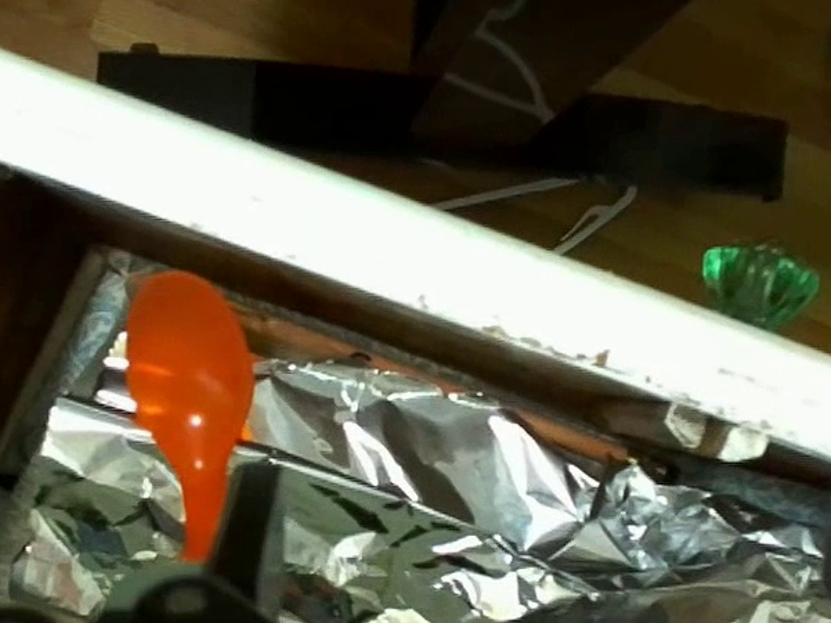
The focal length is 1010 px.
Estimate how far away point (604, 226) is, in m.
0.992
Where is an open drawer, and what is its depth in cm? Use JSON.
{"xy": [353, 220], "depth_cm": 22.6}
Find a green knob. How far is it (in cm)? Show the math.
Pixel: (758, 284)
Endpoints: (701, 263), (809, 303)
Apparent span = √((809 − 701)² + (303 − 263)²) = 115 px
Actual span ≈ 3.0 cm
Distance from the camera = focal length × actual span / apparent span = 1010 × 3.0 / 115 = 26.3 cm
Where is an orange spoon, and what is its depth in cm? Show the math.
Pixel: (187, 364)
Endpoints: (136, 416), (248, 416)
Apparent span = 248 − 136 = 112 px
Actual span ≈ 3.0 cm
Distance from the camera = focal length × actual span / apparent span = 1010 × 3.0 / 112 = 27.1 cm
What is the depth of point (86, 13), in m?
0.955
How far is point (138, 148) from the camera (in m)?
0.222
